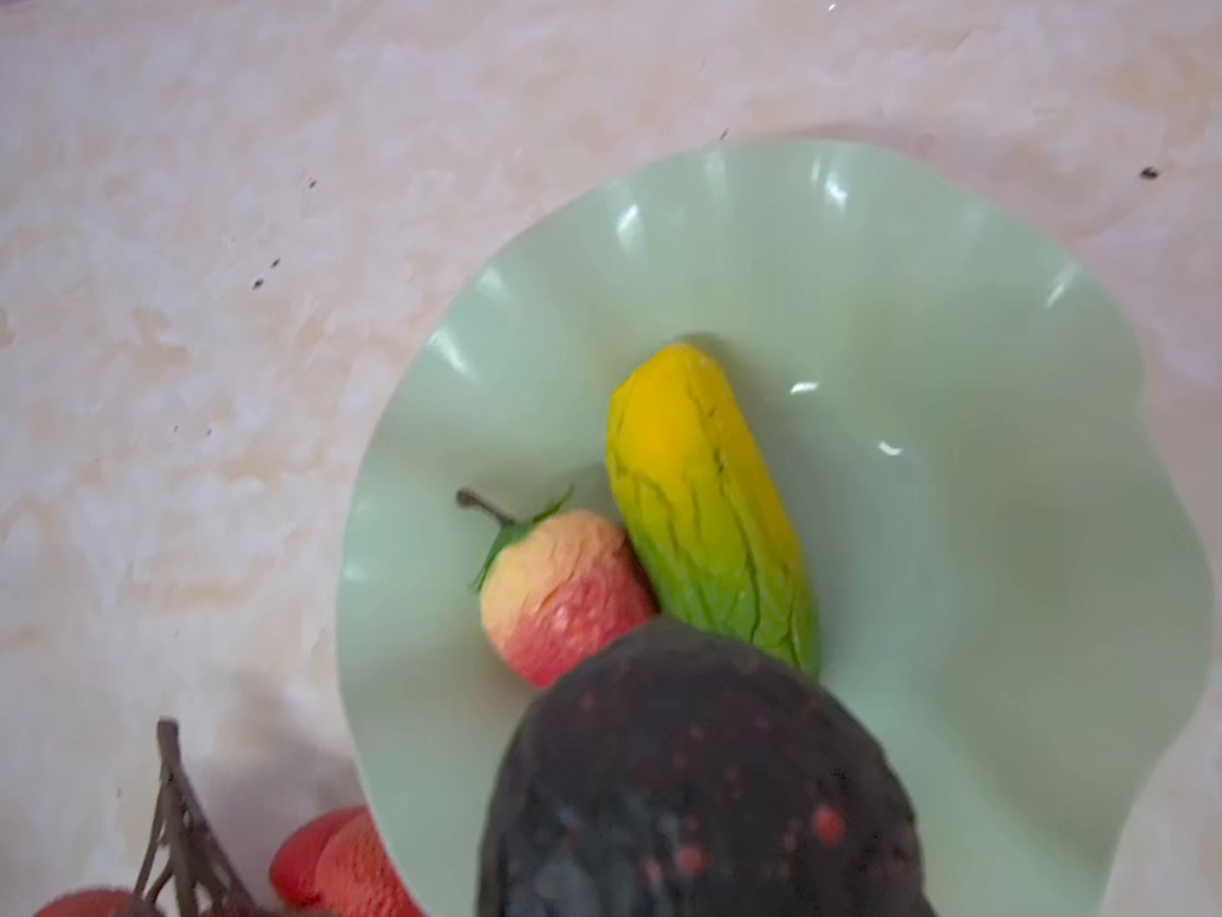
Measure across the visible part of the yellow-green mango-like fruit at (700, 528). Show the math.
Real span ≈ 4.3 cm
Edge pixels: (638, 555), (777, 495)
Span in the image = √((777 − 638)² + (555 − 495)²) = 151 px
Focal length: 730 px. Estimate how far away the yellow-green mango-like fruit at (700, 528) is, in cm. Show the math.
Depth = focal length × real span ÷ span in the image = 730 × 4.3 ÷ 151 = 20.8 cm
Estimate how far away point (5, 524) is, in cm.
34.8
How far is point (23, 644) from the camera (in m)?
0.326
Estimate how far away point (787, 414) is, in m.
0.251
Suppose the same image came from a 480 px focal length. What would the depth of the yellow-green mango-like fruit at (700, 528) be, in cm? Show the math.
Depth = focal length × real span ÷ span in the image = 480 × 4.3 ÷ 151 = 13.7 cm
